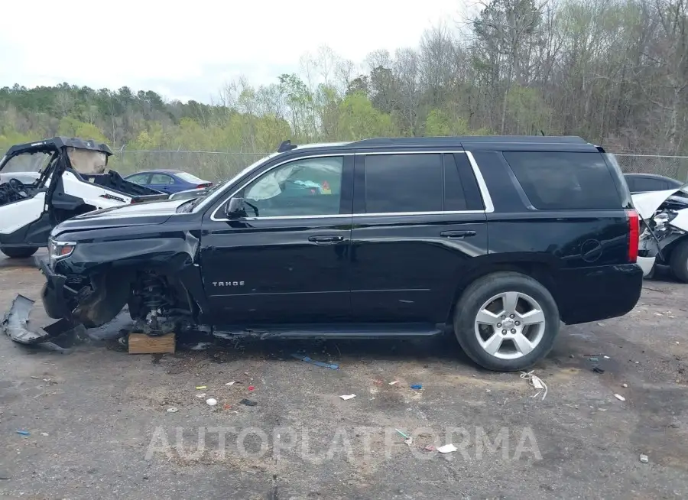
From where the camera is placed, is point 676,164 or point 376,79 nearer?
point 676,164

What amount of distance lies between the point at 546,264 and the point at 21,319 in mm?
5193

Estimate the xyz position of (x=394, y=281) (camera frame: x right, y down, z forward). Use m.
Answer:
(0.43, 0.27, 4.86)

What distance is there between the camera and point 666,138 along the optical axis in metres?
26.6

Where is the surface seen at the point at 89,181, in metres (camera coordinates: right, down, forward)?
(-4.13, -1.11, 9.38)

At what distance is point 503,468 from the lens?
349cm

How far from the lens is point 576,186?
495cm

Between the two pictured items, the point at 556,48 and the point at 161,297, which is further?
the point at 556,48

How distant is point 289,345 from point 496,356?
1.95 meters

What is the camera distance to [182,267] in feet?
16.0

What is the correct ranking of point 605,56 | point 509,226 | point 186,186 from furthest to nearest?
point 605,56 → point 186,186 → point 509,226

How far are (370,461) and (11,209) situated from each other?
819cm

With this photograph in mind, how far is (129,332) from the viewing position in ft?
19.3

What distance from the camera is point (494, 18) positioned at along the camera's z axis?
3067 cm

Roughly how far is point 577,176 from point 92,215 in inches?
174

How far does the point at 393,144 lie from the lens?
16.7 ft

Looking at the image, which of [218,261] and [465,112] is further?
[465,112]

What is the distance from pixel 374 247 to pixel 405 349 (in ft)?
4.23

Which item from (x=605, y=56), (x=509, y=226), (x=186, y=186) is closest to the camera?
(x=509, y=226)

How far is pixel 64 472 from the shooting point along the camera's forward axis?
3391mm

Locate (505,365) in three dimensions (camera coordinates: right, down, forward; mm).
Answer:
(1374, 985, 4906)

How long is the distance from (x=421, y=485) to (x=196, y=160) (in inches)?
896

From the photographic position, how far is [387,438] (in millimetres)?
3844
